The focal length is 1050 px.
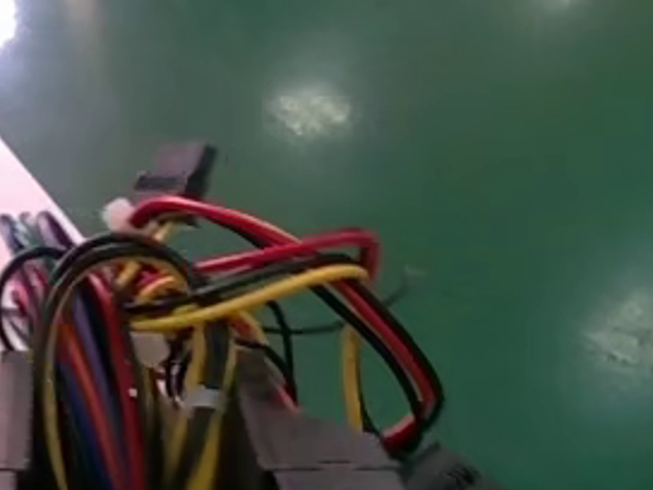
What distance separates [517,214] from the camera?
169.2cm

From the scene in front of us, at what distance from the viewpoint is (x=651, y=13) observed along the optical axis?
6.967ft

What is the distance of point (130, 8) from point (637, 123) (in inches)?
37.63

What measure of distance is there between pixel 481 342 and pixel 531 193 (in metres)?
0.332

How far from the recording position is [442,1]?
2154 millimetres

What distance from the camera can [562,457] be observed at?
1353mm

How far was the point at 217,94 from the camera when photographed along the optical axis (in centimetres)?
192.6

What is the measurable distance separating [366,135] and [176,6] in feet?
1.846

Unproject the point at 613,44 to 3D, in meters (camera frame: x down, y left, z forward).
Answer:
(-0.339, -0.475, 2.050)

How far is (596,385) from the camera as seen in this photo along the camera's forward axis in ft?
4.742

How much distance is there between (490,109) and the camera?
6.221ft

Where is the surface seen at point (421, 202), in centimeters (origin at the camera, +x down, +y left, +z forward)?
(-6.0, -13.4, 170.7)

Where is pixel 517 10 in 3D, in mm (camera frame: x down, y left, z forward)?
(-422, -329, 2133)

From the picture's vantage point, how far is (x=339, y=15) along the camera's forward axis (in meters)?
2.119

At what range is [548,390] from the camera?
1433 millimetres
